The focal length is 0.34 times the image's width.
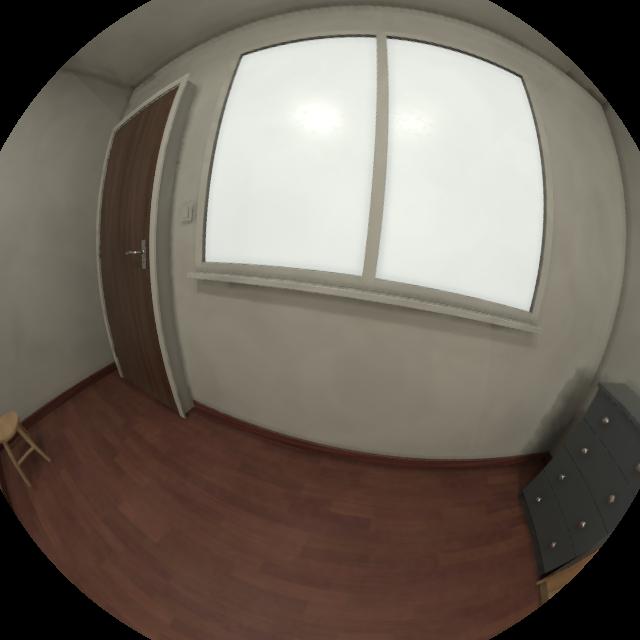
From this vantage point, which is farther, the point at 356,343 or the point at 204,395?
the point at 204,395

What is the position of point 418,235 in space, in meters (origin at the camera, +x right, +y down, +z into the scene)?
(0.328, -0.281, 0.638)

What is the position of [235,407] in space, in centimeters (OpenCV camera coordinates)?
(-47.9, 49.6, 110.4)

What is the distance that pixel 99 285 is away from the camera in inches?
39.93

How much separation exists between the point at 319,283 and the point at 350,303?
13.2 centimetres

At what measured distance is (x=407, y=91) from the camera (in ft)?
1.46

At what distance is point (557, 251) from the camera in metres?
0.48

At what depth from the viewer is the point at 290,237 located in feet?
2.43

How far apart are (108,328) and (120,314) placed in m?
0.34

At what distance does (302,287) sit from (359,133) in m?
0.60

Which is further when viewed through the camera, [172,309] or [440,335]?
[172,309]

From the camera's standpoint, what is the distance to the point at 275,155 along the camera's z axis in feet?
2.13

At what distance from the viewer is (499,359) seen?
0.69 metres

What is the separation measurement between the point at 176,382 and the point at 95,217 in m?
1.49

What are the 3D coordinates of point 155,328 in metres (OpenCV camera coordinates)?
(-0.886, 0.046, 0.942)

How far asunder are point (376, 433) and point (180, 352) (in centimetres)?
115.8

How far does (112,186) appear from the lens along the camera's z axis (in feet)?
2.48

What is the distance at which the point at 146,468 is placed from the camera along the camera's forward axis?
69.3 cm

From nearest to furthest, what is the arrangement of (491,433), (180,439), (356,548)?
(356,548) → (491,433) → (180,439)

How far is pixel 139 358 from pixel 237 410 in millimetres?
782

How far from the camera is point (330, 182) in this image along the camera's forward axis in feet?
2.12

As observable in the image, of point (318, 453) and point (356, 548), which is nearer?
point (356, 548)

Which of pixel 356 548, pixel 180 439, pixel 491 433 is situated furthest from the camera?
pixel 180 439
